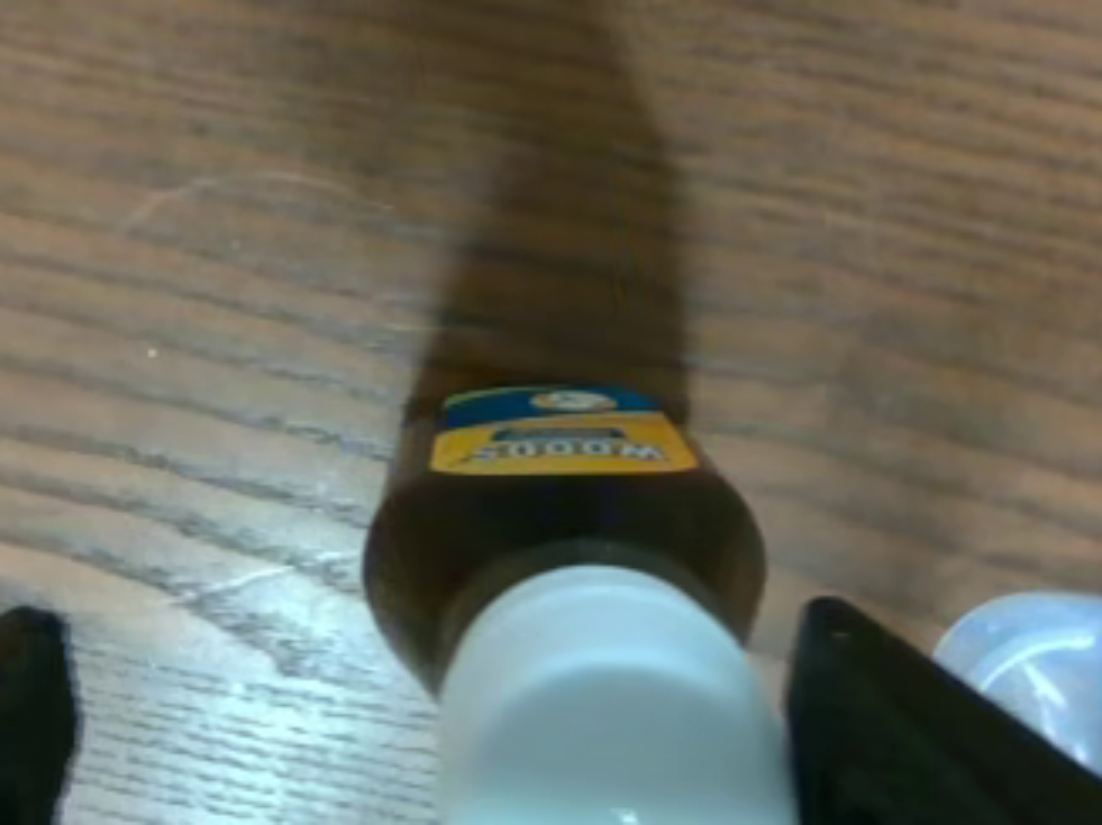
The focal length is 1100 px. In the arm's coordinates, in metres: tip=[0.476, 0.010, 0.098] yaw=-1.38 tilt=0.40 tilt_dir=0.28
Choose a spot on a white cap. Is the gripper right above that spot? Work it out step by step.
White cap: pixel (615, 776)
Where the gripper would land: (419, 427)
Gap right in the image ≈ 0.018 m
Gap up in the image ≈ -0.003 m
Image right, in the arm's axes = (cos(yaw), sin(yaw)) = (cos(-1.38), sin(-1.38)) = (0.190, -0.982)
Image up, in the arm's axes = (-sin(yaw), cos(yaw)) = (0.982, 0.190)
Move = gap right × image right + gap up × image up = 0.018 × (0.190, -0.982) + (-0.003) × (0.982, 0.190) = (0.000, -0.018) m
New position = tip + move = (0.476, 0.010) + (0.000, -0.018) = (0.476, -0.008) m
Length of the move = √(0.000² + (-0.018)²) = 0.018 m
Lined up (within 0.02 m)? 0.018 < 0.02, so yes
